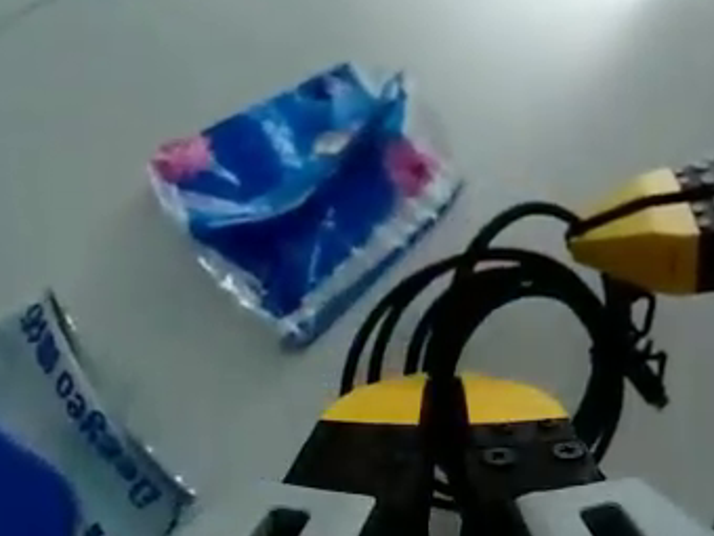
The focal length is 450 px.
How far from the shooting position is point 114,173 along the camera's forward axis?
20.0 cm

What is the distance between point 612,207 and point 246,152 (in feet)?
0.540

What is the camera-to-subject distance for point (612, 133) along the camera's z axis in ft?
0.963

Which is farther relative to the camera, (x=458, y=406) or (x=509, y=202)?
(x=509, y=202)

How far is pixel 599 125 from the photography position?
29.4 cm

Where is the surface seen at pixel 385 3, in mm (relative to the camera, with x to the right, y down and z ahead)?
(17, -201, 298)

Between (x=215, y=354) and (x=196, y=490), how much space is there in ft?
0.195

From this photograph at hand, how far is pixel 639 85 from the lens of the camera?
33.7 centimetres

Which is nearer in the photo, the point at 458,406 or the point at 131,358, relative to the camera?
the point at 458,406

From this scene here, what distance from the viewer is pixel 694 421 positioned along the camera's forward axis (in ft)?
0.679

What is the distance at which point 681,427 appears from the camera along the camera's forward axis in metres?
0.204

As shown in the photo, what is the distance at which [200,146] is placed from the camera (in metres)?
0.205

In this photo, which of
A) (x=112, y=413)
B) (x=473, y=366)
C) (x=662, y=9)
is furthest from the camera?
(x=662, y=9)

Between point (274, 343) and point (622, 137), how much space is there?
0.297 metres

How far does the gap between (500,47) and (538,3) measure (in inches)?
4.63

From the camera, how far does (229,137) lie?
21.1cm

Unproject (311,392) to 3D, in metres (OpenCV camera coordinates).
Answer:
(-0.020, 0.052, 0.183)

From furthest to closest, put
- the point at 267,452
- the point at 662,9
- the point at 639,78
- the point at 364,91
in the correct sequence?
the point at 662,9 > the point at 639,78 > the point at 364,91 > the point at 267,452

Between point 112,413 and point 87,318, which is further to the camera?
point 87,318

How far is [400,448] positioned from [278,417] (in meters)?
0.107

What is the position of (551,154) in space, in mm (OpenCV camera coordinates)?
(128, -73, 268)

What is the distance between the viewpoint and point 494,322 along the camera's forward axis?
212mm

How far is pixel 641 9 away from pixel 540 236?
0.461 m
